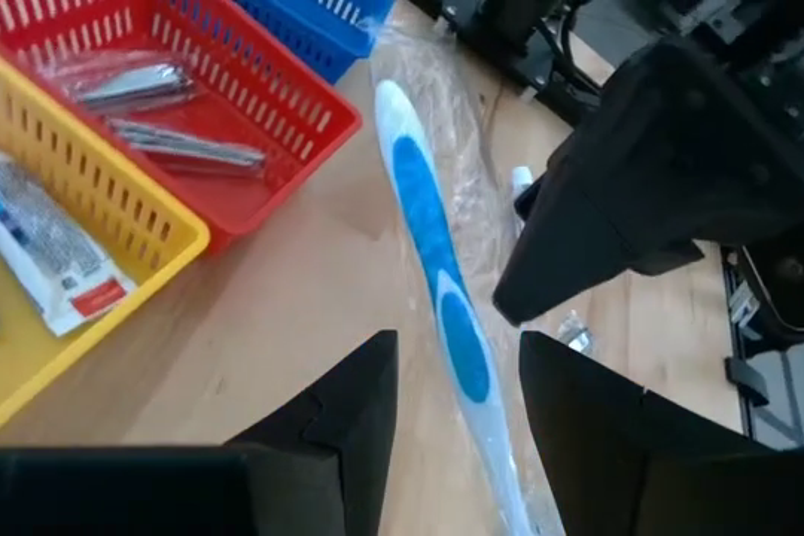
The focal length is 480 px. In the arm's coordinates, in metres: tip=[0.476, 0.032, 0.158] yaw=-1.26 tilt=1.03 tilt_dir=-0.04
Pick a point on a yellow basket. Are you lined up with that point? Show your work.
Yellow basket: pixel (6, 302)
Where the gripper would land if lowered straight down: (273, 475)
Gap right in the image ≈ -0.122 m
Gap up in the image ≈ 0.054 m
Image right, in the arm's axes = (cos(yaw), sin(yaw)) = (cos(-1.26), sin(-1.26)) = (0.306, -0.952)
Image up, in the arm's axes = (-sin(yaw), cos(yaw)) = (0.952, 0.306)
Move = gap right × image right + gap up × image up = -0.122 × (0.306, -0.952) + 0.054 × (0.952, 0.306) = (0.014, 0.133) m
Goal = tip + move = (0.476, 0.032) + (0.014, 0.133) = (0.490, 0.165) m
Length of the move = √(0.014² + 0.133²) = 0.134 m
Lined up (within 0.02 m)? 0.134 ≥ 0.02, so no
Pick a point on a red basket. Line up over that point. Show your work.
Red basket: pixel (161, 103)
Where the gripper would land if lowered straight down: (273, 475)
Gap right in the image ≈ -0.099 m
Gap up in the image ≈ 0.184 m
Image right, in the arm's axes = (cos(yaw), sin(yaw)) = (cos(-1.26), sin(-1.26)) = (0.306, -0.952)
Image up, in the arm's axes = (-sin(yaw), cos(yaw)) = (0.952, 0.306)
Move = gap right × image right + gap up × image up = -0.099 × (0.306, -0.952) + 0.184 × (0.952, 0.306) = (0.145, 0.151) m
Goal = tip + move = (0.476, 0.032) + (0.145, 0.151) = (0.621, 0.183) m
Length of the move = √(0.145² + 0.151²) = 0.209 m
Lined up already (within 0.02 m)? 0.209 ≥ 0.02, so no
